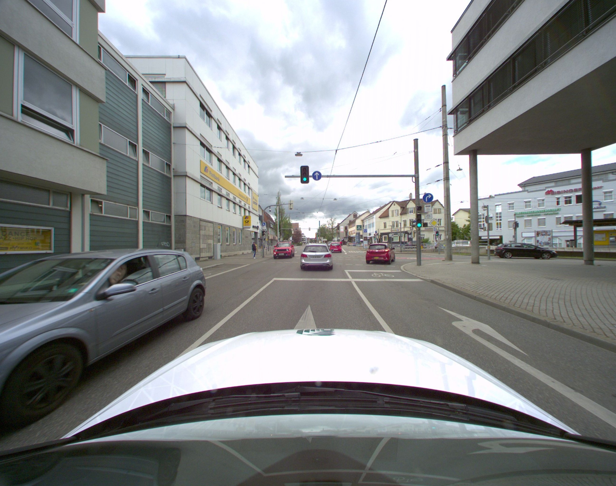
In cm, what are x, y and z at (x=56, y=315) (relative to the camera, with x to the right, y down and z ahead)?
(-254, 72, 229)

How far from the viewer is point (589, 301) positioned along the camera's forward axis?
559 centimetres

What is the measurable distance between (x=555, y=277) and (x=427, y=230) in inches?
2106

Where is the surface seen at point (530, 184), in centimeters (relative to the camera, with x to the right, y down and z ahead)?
(3943, -1018, 4174)

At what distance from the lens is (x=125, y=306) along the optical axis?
294 centimetres

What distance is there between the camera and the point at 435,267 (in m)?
12.4

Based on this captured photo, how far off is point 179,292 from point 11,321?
203 centimetres

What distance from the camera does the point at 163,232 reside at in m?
15.6

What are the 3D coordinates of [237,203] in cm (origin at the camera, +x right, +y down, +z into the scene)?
(-926, -462, 2853)

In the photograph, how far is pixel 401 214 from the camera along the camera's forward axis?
61.8 m

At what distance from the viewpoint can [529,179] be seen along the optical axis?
4207cm

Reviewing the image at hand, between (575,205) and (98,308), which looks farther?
(575,205)

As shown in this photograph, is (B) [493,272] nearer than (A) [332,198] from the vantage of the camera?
Yes

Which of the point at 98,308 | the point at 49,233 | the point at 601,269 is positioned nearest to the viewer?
the point at 98,308

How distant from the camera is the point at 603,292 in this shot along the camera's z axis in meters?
6.57

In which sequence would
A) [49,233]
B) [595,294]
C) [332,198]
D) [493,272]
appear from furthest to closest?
1. [332,198]
2. [493,272]
3. [49,233]
4. [595,294]

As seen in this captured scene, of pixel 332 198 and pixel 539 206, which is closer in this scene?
pixel 332 198

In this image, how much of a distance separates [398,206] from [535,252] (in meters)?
43.6

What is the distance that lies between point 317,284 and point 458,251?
30.4m

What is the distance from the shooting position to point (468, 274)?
1002cm

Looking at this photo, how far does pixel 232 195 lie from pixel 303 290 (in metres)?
22.6

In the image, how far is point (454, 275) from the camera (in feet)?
32.1

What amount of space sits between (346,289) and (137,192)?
1322 centimetres
